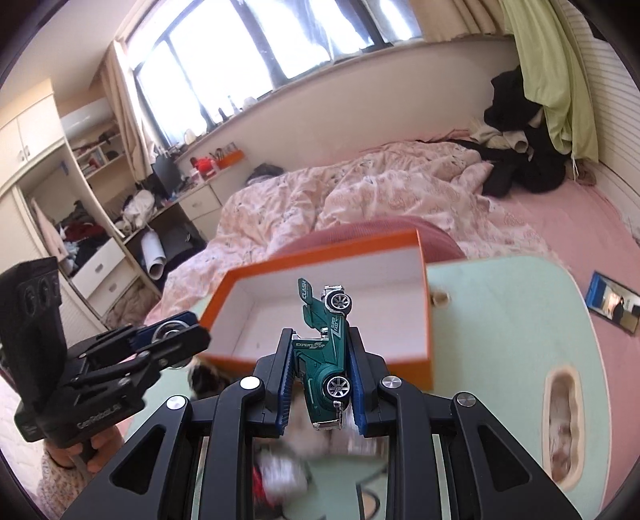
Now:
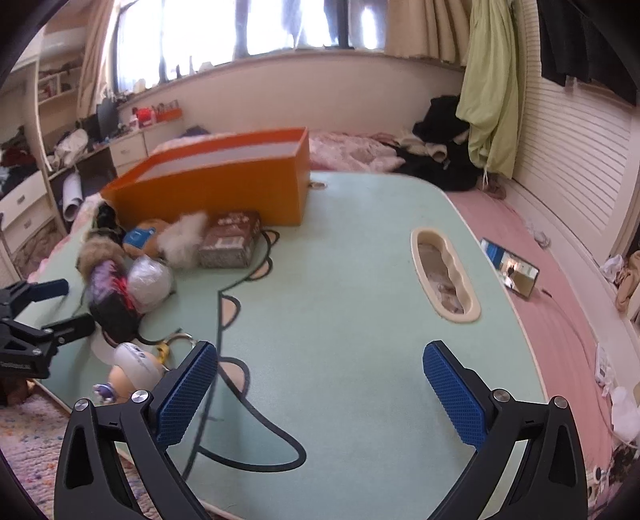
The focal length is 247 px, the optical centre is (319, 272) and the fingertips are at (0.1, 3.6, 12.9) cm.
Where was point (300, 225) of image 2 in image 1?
[432, 383]
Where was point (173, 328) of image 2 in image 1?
[317, 515]
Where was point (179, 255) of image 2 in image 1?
[309, 453]
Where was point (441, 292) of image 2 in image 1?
[559, 435]
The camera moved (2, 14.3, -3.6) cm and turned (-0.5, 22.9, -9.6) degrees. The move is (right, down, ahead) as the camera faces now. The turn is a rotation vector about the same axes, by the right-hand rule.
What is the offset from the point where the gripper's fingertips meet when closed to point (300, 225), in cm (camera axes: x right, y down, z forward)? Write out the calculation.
Same point in image 1: (432, 383)
Lens distortion: too large to triangulate
Estimated depth ≈ 22.4 cm
Right of the camera = (x - centre x) × depth / focal length = (300 - 319) × 22.4 / 247 = -1.7 cm
Down from the camera = (y - centre y) × depth / focal length = (225 - 272) × 22.4 / 247 = -4.3 cm
Offset = (right, down, depth) - fingertips = (-1.7, -4.3, 22.4) - (0.1, 3.6, 12.9) = (-1.8, -7.9, 9.5) cm
Between the fingers? no
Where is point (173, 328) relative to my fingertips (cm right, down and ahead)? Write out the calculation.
Same point in image 1: (317, 515)
Lens distortion: too large to triangulate
Estimated depth ≈ 14.2 cm
Right of the camera ≈ -9.8 cm
Down from the camera ≈ 3.8 cm
Offset = (right, down, depth) - fingertips = (-9.8, 3.8, 14.2) - (0.1, 3.6, 12.9) = (-9.9, 0.2, 1.3) cm
Between the fingers? no
